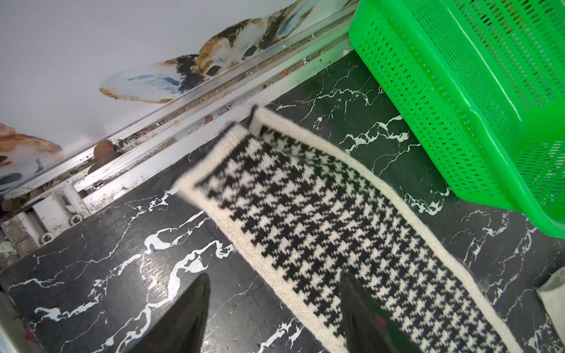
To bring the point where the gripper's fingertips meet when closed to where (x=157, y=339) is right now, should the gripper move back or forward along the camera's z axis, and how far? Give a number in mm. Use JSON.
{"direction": "back", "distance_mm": 35}

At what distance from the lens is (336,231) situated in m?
0.23

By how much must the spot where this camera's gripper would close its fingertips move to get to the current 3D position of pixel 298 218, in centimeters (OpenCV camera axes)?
(2.4, -0.2, 13.1)

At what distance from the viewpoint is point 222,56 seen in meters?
0.26

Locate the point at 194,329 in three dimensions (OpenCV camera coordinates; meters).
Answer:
(-0.033, 0.060, 0.080)

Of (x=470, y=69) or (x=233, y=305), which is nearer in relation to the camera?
(x=233, y=305)

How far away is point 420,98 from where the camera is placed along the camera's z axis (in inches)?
9.24

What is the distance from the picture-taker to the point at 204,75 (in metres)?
0.26

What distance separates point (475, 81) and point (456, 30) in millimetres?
83

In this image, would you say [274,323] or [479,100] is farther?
[479,100]

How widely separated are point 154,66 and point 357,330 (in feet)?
0.86

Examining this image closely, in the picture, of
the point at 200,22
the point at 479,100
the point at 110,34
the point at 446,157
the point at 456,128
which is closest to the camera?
the point at 110,34

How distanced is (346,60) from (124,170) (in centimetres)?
31.6

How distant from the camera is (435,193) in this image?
0.29 metres

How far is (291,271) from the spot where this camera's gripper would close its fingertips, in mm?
138

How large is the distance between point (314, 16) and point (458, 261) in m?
0.40

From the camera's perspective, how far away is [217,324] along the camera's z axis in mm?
210

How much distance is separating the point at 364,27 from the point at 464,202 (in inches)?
10.95

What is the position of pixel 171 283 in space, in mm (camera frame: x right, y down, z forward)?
(-110, 108, 206)

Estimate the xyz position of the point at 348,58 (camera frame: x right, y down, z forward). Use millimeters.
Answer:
(103, -154, 285)

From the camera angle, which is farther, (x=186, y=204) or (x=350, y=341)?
(x=186, y=204)

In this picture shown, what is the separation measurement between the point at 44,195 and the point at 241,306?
0.23m

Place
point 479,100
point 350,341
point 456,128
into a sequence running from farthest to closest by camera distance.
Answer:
1. point 479,100
2. point 456,128
3. point 350,341

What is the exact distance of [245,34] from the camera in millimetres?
250

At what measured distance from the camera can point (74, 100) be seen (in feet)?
0.60

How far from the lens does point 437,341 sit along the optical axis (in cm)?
24.7

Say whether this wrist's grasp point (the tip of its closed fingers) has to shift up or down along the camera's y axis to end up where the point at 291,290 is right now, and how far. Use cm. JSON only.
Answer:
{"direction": "down", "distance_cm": 7.3}
